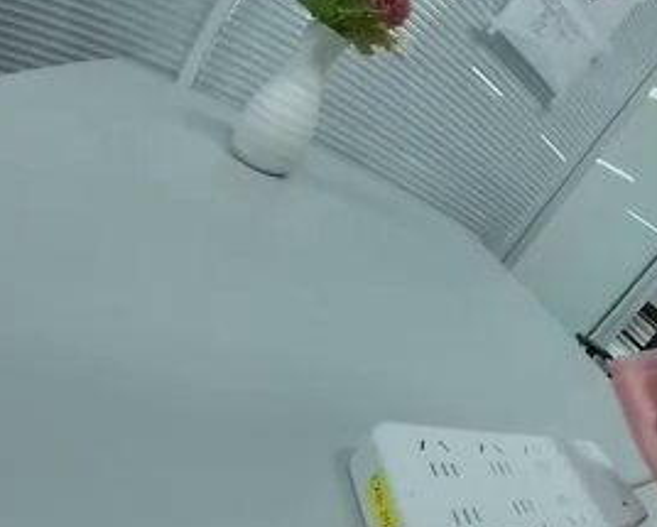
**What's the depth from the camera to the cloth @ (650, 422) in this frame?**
approximately 157 millimeters

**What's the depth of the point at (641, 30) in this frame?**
approximately 915 millimeters

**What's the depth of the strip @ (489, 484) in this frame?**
approximately 151 millimeters

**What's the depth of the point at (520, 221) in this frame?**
approximately 1229 millimeters

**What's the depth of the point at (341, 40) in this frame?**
approximately 498 millimeters

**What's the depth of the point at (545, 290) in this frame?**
approximately 1545 millimeters

